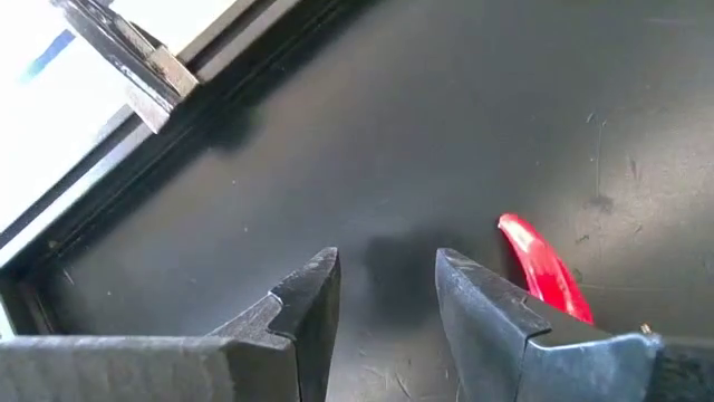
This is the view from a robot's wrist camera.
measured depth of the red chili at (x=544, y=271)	105 mm
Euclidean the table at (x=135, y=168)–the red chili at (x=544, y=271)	160 mm
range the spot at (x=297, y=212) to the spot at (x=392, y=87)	60 mm
